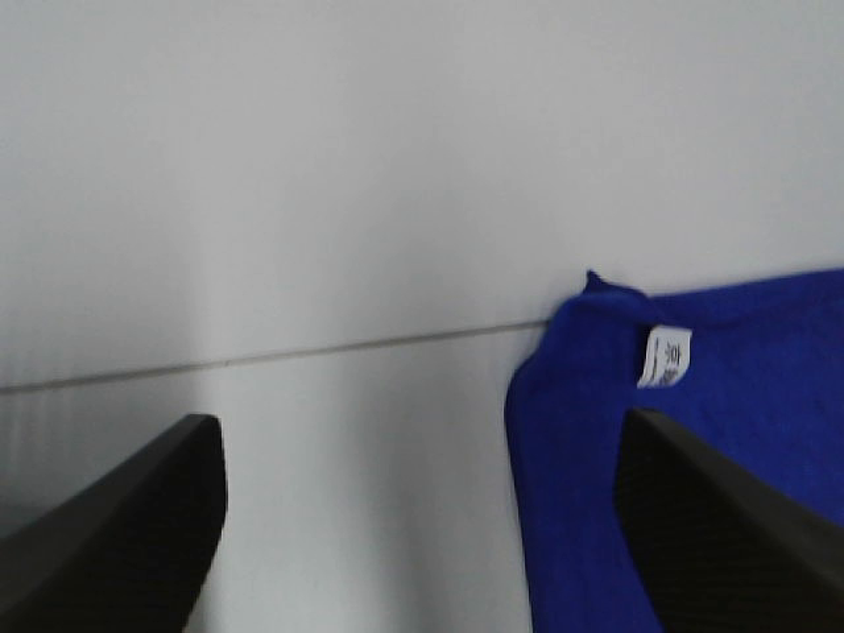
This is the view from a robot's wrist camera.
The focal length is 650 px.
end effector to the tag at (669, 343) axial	191 mm.
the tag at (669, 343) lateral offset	127 mm right.
